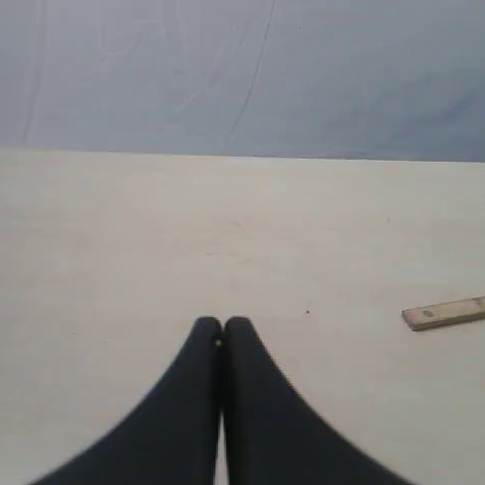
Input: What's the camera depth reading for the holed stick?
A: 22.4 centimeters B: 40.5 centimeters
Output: B
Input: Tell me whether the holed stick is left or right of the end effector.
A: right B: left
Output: A
